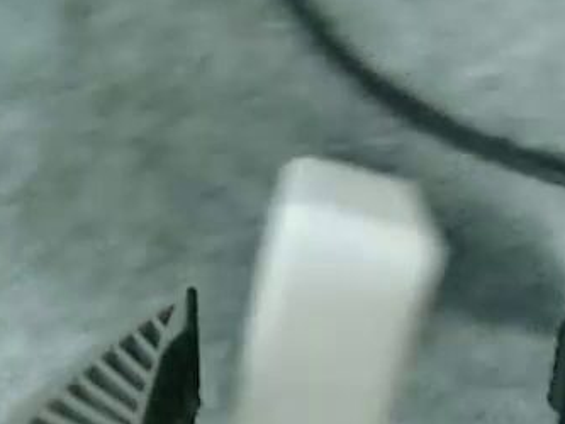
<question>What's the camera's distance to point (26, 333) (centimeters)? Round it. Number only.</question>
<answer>14</answer>
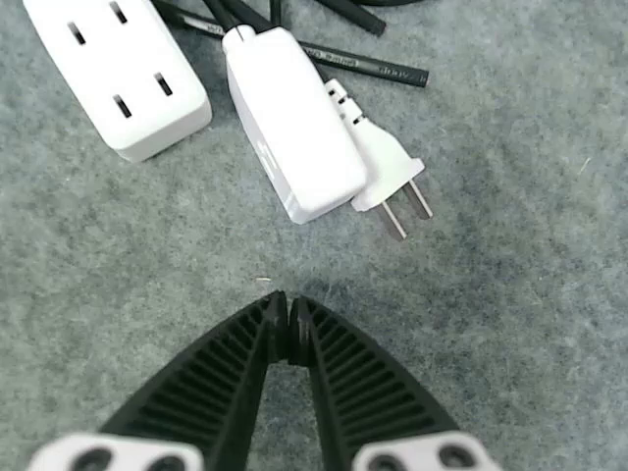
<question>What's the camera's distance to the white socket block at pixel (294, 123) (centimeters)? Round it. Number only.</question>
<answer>12</answer>
